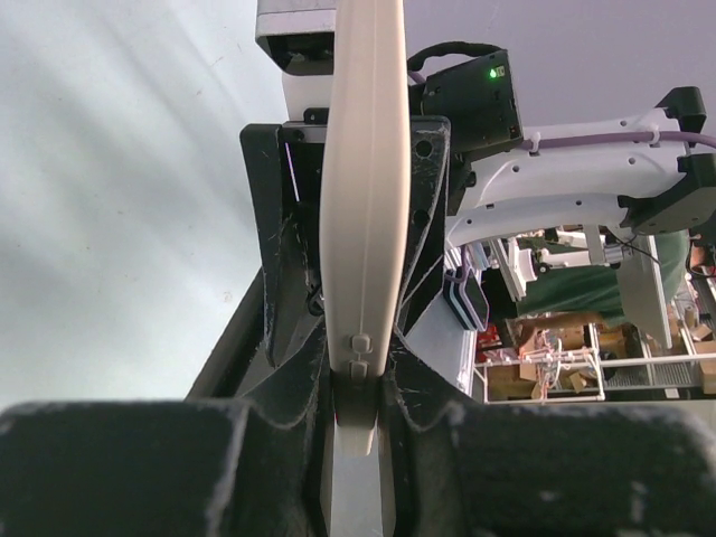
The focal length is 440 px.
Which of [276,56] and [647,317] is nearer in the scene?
[276,56]

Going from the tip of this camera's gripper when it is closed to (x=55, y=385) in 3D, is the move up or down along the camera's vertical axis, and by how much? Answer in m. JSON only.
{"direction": "down", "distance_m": 0.055}

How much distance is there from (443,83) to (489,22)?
1.488 feet

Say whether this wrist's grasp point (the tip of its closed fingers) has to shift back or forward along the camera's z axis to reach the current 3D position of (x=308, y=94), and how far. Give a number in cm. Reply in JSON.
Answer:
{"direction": "forward", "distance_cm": 7.2}

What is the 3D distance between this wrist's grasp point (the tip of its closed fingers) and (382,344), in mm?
64

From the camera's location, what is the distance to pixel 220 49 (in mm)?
468

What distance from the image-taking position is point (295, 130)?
0.741 ft

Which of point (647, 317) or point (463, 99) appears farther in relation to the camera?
point (647, 317)

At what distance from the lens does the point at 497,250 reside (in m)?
1.418

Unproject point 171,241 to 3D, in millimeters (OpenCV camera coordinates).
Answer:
(-163, -27, 373)

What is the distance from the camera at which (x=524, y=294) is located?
1539 millimetres

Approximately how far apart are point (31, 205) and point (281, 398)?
296 millimetres

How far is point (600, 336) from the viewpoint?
418.8cm

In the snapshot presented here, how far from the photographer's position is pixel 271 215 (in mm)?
227

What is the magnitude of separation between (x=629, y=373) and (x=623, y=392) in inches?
8.05

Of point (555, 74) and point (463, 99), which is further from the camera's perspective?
point (555, 74)

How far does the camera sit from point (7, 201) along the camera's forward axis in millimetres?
273

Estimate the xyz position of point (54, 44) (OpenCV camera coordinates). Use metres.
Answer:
(-0.225, -0.166, 0.316)

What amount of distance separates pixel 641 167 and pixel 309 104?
286 millimetres

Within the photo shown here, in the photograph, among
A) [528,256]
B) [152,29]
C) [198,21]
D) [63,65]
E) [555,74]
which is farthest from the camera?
[528,256]

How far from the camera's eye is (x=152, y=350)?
0.340 metres

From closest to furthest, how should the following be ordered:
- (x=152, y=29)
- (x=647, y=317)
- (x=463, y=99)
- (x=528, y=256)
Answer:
(x=463, y=99) → (x=152, y=29) → (x=647, y=317) → (x=528, y=256)

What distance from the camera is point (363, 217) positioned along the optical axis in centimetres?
6.2

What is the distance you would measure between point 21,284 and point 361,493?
43.8 cm

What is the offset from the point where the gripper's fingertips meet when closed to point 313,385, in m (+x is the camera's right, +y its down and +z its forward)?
(-0.008, 0.005, -0.062)

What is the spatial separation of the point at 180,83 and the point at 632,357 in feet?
15.457

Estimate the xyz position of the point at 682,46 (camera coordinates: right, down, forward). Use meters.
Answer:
(0.446, -0.313, 0.602)
